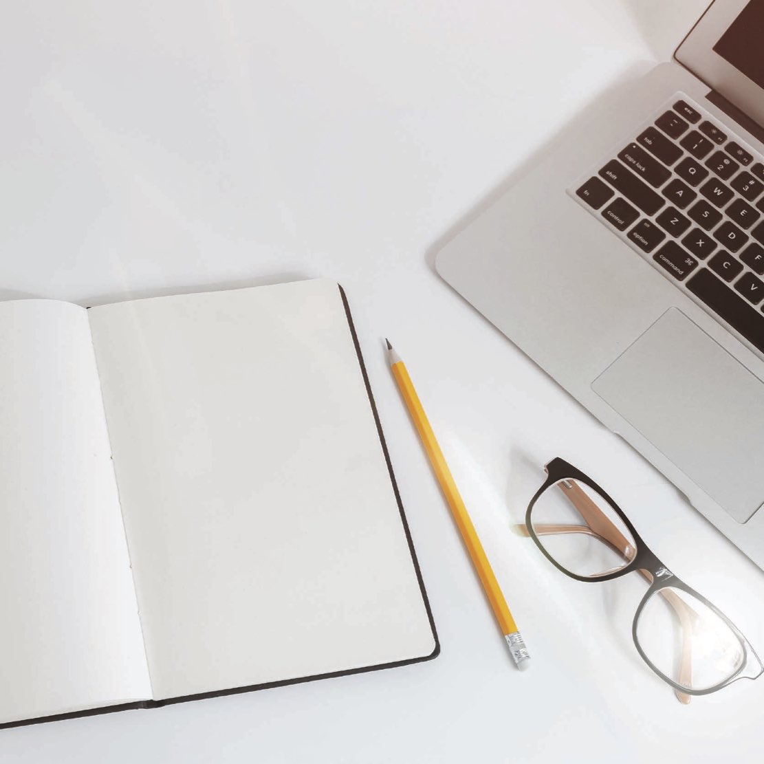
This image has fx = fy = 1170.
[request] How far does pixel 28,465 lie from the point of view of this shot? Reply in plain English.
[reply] Looking through the camera, pixel 28,465 is about 562 mm away.
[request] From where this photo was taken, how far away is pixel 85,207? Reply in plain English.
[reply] Relative to the camera, pixel 85,207 sits at a depth of 658 mm.
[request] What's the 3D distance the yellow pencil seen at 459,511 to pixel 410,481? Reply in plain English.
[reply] A string stretched from the yellow pencil seen at 459,511 to pixel 410,481 would measure 31 mm.
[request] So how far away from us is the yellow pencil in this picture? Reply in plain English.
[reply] Looking through the camera, the yellow pencil is about 605 mm away.
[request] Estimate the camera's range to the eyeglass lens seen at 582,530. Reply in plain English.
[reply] The estimated depth of the eyeglass lens seen at 582,530 from the camera is 619 mm.
